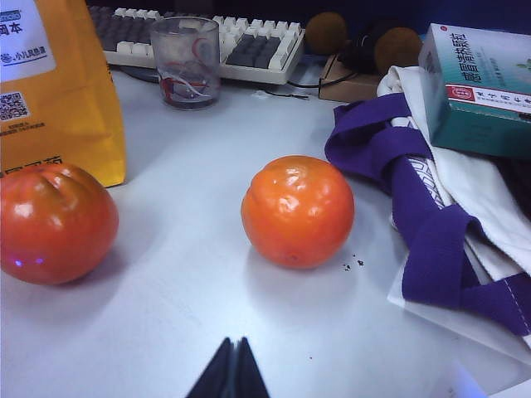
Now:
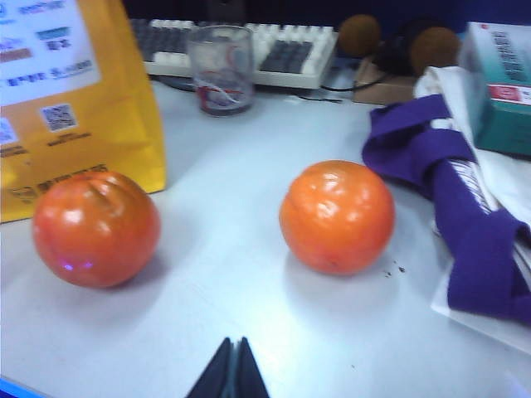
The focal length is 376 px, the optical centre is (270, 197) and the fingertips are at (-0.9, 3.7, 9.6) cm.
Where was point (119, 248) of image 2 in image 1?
[72, 243]
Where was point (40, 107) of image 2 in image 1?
out of view
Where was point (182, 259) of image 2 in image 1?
[141, 255]
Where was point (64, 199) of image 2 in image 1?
[14, 192]
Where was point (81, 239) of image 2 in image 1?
[31, 233]
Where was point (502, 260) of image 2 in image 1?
[454, 253]
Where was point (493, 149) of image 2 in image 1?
[448, 147]
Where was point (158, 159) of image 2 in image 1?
[117, 152]
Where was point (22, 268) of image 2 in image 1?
out of view
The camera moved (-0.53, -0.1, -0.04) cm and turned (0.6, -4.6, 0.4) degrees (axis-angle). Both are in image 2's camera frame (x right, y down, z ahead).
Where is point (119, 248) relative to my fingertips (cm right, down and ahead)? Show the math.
Match in image 1: (72, 243)
Lens distortion: small, but the point shifts too little to triangulate reliably
Depth ≈ 23.1 cm
Right of the camera = (x - centre x) × depth / focal length = (119 - 270) × 23.1 / 376 = -9.3 cm
Down from the camera = (y - centre y) × depth / focal length = (248 - 197) × 23.1 / 376 = 3.1 cm
From the fingertips = (right, down, depth) - fingertips = (-9.3, 3.1, 23.1) - (-0.9, 3.7, 9.6) = (-8.4, -0.6, 13.5) cm
Between the fingers? no
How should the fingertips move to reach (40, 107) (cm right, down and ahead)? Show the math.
Match in image 1: out of view, so can't triangulate
Depth ≈ 26.2 cm
Right of the camera = (x - centre x) × depth / focal length = (40 - 270) × 26.2 / 376 = -16.0 cm
Down from the camera = (y - centre y) × depth / focal length = (107 - 197) × 26.2 / 376 = -6.3 cm
From the fingertips = (right, down, depth) - fingertips = (-16.0, -6.3, 26.2) - (-0.9, 3.7, 9.6) = (-15.1, -10.0, 16.6) cm
Between the fingers? no
